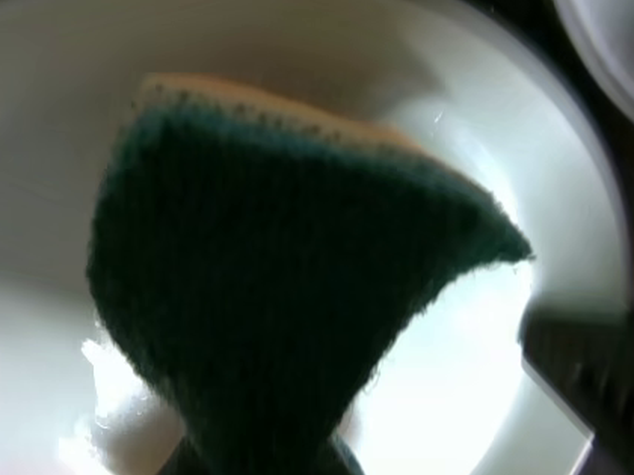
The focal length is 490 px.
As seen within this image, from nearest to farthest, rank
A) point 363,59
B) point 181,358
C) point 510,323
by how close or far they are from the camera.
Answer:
1. point 181,358
2. point 363,59
3. point 510,323

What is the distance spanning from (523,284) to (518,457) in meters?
0.06

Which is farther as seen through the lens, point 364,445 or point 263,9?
point 364,445

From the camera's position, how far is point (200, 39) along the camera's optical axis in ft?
0.27

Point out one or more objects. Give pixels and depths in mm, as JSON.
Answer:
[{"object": "sponge", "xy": [283, 278], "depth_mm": 69}]

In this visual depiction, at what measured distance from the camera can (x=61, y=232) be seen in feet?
0.28

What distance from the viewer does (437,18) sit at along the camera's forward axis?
8.8 cm

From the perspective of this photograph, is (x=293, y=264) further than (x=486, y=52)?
No

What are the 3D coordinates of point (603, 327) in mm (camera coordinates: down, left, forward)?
(20, -62, 114)

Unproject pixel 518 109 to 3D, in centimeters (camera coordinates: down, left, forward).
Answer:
(-2.5, -3.9, 10.1)

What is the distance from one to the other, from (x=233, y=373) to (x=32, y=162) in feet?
0.17

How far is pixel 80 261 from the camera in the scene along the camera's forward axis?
0.292ft

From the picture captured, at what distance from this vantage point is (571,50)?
4.39 inches

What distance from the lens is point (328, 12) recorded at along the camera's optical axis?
86 mm

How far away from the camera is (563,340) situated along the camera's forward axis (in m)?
0.12

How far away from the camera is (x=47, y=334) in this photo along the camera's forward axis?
0.09 metres

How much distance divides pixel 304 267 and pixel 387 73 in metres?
0.04
